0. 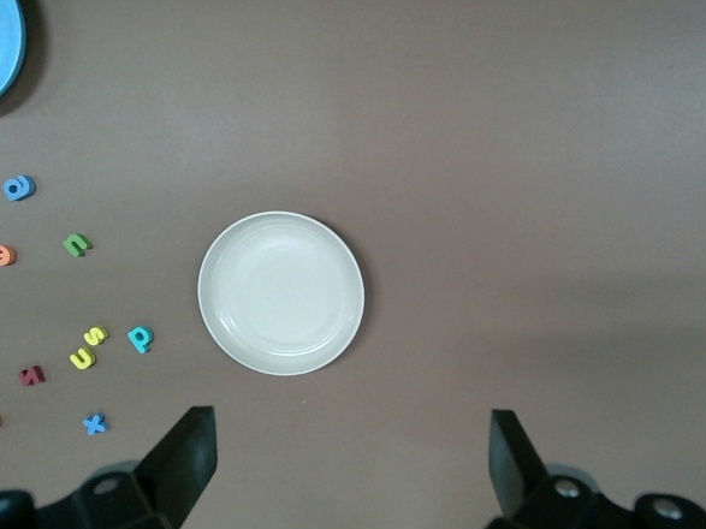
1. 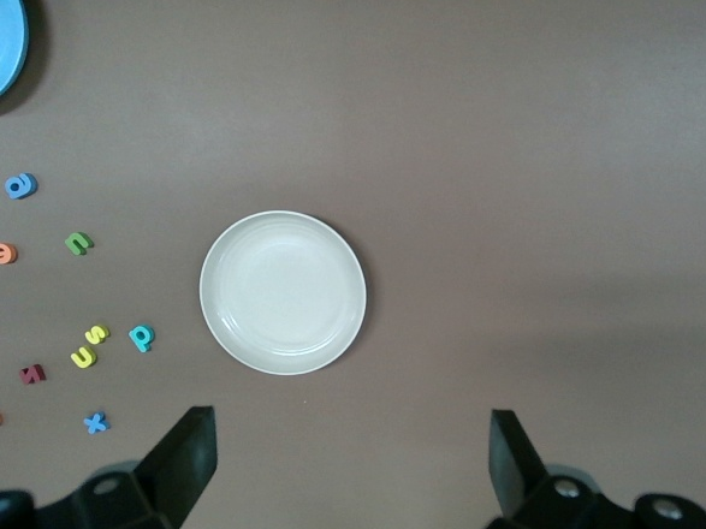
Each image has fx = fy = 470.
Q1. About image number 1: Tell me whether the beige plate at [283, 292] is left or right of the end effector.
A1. left

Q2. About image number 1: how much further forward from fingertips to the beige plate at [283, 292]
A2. 15.8 in

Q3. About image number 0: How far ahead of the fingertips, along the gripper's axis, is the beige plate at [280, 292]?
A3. 15.9 in

